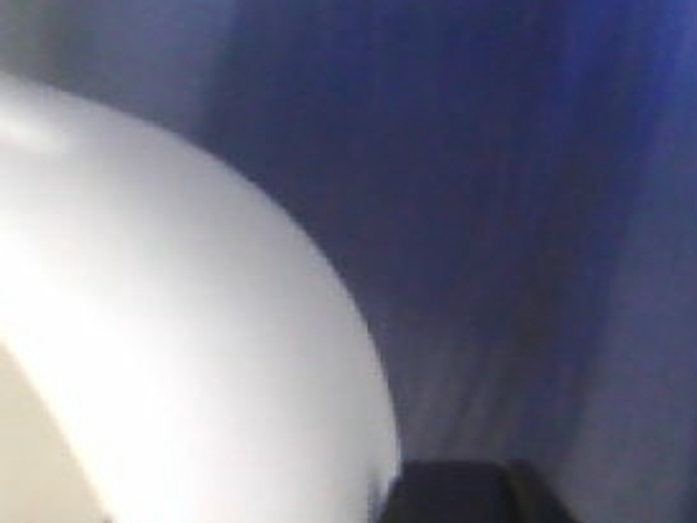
Input: Point (52, 470) is how far from the camera?
Output: 15.9 cm.
Input: What's the z-distance of point (568, 182) from the camera?
Output: 36.2 cm.
Input: Are the camera and point (95, 381) separated by more than 10 cm?
Output: No.
